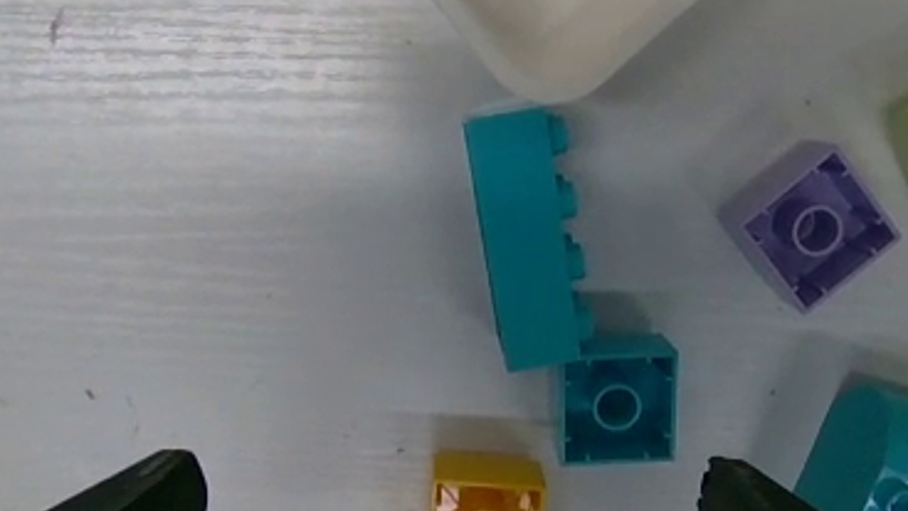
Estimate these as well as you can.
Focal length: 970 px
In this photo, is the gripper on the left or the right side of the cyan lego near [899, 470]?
left
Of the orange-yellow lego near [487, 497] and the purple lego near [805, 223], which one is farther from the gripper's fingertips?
purple lego
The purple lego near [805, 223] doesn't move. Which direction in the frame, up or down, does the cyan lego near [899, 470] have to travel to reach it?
up
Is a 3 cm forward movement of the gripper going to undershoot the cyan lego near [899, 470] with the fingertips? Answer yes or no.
yes
